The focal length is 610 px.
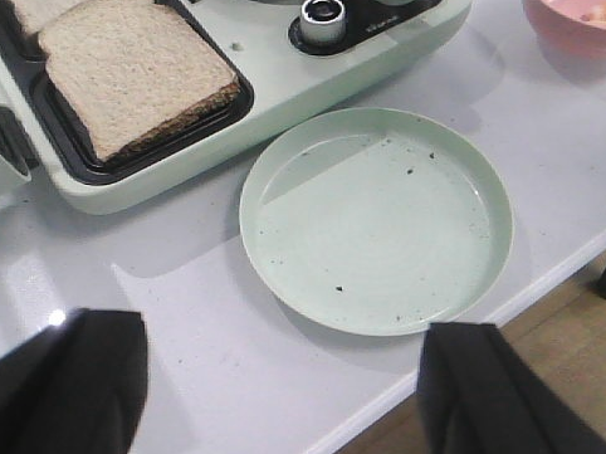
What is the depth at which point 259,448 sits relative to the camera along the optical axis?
1.194 ft

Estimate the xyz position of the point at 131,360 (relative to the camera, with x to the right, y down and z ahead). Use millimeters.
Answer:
(-28, 22, 100)

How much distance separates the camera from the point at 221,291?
0.415m

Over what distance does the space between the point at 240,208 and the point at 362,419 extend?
6.24 inches

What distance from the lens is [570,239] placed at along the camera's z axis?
432 millimetres

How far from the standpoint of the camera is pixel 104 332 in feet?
0.341

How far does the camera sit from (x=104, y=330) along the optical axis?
0.343 ft

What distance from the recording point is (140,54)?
1.410 ft

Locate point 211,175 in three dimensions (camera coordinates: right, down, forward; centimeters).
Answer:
(-6.9, -3.9, 46.5)

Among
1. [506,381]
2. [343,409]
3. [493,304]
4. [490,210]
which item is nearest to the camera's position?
[506,381]

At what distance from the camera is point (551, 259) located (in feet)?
1.392

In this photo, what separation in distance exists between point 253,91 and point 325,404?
21.3 cm

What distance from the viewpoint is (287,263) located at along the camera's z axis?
1.379 ft

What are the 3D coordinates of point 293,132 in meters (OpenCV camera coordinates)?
(-0.007, -0.070, 0.456)

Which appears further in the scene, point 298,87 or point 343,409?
point 298,87

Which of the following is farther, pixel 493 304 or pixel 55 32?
pixel 55 32

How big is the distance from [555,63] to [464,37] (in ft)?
0.255

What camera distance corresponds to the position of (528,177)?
0.460 meters

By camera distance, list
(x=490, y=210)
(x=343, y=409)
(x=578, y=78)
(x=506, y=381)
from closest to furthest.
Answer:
(x=506, y=381) → (x=343, y=409) → (x=490, y=210) → (x=578, y=78)

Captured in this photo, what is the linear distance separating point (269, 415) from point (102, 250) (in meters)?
0.165

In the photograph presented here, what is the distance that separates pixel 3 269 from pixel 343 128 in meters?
0.265

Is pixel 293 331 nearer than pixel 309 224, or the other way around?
pixel 293 331

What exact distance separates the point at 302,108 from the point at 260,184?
6.2cm
